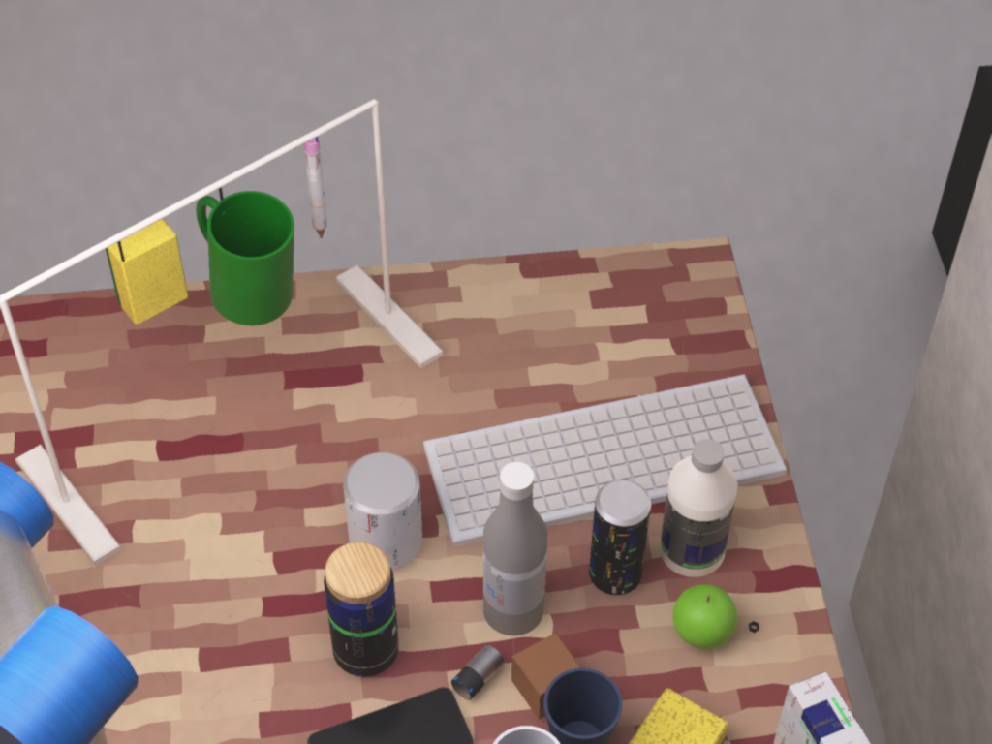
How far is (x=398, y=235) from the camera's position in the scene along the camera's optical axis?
3.325 meters

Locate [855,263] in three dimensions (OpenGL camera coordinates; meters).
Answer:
(0.649, 0.196, -3.291)

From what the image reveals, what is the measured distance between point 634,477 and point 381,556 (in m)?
0.337

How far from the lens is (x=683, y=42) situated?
3.653m

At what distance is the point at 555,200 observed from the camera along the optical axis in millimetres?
3383

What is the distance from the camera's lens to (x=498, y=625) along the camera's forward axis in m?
1.781

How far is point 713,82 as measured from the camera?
11.747ft

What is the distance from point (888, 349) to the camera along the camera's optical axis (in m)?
3.167

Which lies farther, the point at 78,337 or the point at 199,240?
the point at 199,240

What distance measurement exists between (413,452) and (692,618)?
362 millimetres

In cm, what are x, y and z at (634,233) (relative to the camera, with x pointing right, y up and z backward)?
(25.2, 25.2, -333.1)

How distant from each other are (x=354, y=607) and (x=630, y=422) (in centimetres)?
42.0

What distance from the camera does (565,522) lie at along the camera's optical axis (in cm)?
186.8

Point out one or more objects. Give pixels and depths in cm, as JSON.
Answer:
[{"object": "mug", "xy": [249, 234], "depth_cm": 178.8}, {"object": "can", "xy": [619, 537], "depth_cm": 173.0}]

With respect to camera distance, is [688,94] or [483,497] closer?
[483,497]

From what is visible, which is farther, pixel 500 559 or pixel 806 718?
pixel 500 559

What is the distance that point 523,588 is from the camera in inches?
67.79

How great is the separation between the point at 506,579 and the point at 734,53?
2.145 meters
